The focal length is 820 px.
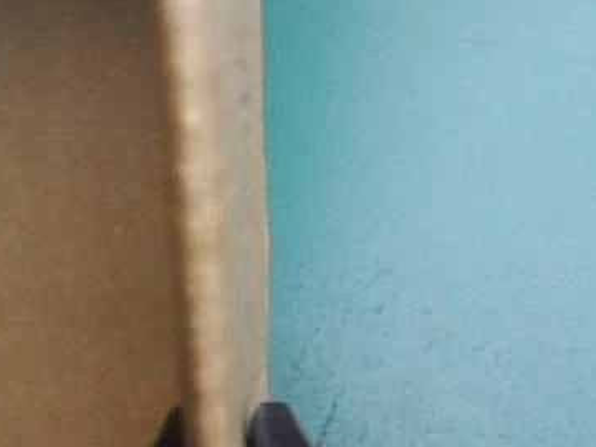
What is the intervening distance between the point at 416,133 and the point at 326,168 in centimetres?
5.4

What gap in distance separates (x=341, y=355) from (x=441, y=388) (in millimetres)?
50

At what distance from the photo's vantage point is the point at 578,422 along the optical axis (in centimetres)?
39.0

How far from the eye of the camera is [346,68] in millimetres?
495

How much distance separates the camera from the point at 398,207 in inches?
17.65

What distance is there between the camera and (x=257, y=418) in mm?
111

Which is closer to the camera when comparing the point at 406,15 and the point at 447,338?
the point at 447,338

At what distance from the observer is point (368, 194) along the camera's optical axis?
0.45 meters

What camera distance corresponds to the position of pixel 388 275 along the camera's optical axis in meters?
0.43

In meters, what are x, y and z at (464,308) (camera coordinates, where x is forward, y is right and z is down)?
(0.419, 0.083, 0.043)

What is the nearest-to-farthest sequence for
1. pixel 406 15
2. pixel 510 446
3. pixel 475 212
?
pixel 510 446 < pixel 475 212 < pixel 406 15

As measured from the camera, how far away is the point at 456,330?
0.41 metres

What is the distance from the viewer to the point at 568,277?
0.42 m

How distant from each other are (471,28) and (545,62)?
0.05 m

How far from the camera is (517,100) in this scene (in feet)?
1.56

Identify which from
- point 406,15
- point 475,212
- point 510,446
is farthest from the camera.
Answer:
point 406,15

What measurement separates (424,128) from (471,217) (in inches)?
2.42

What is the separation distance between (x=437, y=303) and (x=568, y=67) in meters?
0.17

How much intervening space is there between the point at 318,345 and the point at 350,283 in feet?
0.12

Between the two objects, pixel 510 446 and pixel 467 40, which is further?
pixel 467 40

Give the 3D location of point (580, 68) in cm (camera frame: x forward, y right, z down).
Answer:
(48.5, 15.8, -8.7)

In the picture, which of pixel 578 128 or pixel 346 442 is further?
pixel 578 128

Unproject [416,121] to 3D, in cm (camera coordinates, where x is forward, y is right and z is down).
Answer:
(47.4, 6.6, -5.7)
